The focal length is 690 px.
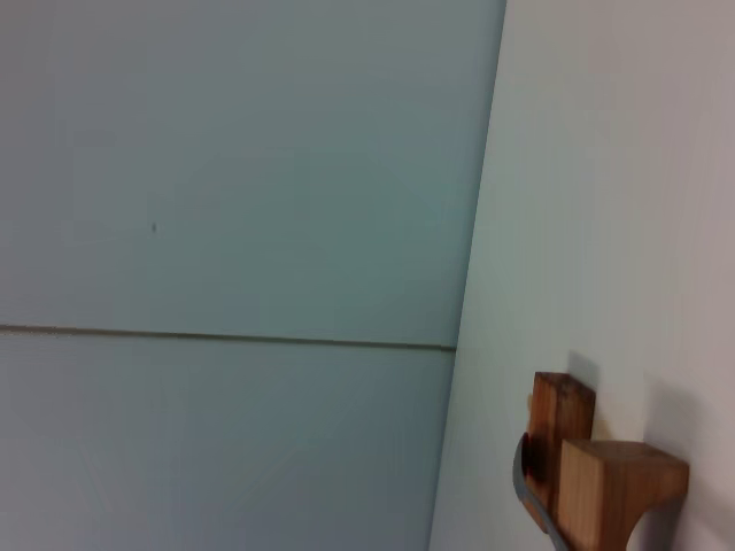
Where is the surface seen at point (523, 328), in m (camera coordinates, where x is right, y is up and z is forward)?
(0.083, -0.029, 0.390)

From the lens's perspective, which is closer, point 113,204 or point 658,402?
point 658,402

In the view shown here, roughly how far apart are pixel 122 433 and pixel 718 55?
44.5 centimetres

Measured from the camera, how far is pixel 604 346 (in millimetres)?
295

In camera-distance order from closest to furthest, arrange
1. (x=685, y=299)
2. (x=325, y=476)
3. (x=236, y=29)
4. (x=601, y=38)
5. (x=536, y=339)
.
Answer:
1. (x=685, y=299)
2. (x=601, y=38)
3. (x=536, y=339)
4. (x=236, y=29)
5. (x=325, y=476)

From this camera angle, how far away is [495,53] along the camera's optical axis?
0.471m

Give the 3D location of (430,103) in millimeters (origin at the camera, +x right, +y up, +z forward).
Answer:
(37, 118, 474)

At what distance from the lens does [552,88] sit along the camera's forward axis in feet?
1.212

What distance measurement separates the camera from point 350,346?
514 mm

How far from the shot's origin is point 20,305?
0.476 meters

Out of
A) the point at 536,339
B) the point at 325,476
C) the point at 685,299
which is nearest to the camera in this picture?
the point at 685,299

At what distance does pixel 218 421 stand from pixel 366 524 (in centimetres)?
14.3

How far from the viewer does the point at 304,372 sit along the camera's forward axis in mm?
514

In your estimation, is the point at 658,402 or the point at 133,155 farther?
the point at 133,155

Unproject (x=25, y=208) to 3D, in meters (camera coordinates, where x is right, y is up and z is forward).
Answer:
(-0.228, 0.045, 0.459)

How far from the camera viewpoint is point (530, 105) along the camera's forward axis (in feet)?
1.321

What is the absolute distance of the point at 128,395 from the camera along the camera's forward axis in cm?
50.3

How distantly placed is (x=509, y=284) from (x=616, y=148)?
5.37 inches

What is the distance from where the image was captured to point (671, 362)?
0.814 feet

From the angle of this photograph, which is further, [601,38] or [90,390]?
[90,390]

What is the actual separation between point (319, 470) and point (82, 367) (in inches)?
7.40

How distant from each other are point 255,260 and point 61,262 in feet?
0.419

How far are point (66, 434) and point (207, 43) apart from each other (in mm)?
291
